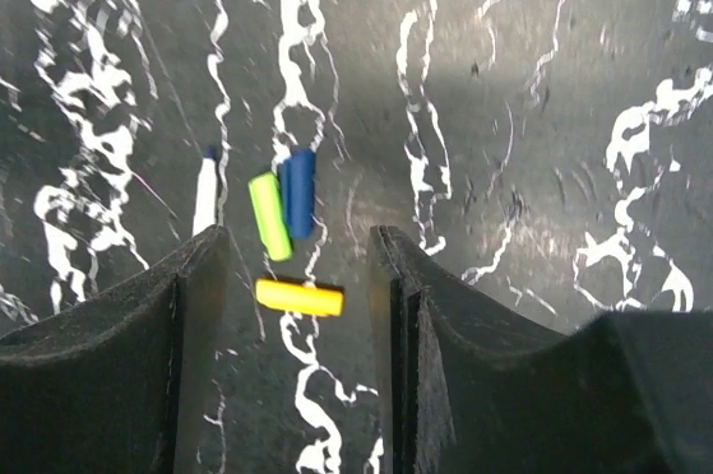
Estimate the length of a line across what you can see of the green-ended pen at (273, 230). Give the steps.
Real size ≈ 4.3 cm
Edge pixels: (261, 175), (281, 261)
Size in the image = sqrt((281 - 261)^2 + (261 - 175)^2) = 88 px
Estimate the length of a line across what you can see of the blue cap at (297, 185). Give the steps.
Real size ≈ 4.1 cm
Edge pixels: (297, 152), (297, 238)
Size in the image = 238 - 152 = 86 px
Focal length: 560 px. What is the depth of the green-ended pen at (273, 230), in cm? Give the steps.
Depth = focal length * real size / size in the image = 560 * 4.3 / 88 = 27.4 cm
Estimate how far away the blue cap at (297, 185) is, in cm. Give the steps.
Depth = focal length * real size / size in the image = 560 * 4.1 / 86 = 26.7 cm
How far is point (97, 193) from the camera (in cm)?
29.0
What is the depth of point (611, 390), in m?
0.034
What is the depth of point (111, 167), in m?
0.286
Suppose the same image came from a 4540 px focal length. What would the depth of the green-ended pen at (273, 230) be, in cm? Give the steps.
Depth = focal length * real size / size in the image = 4540 * 4.3 / 88 = 221.8 cm
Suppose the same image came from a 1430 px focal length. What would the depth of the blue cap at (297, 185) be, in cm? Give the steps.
Depth = focal length * real size / size in the image = 1430 * 4.1 / 86 = 68.2 cm
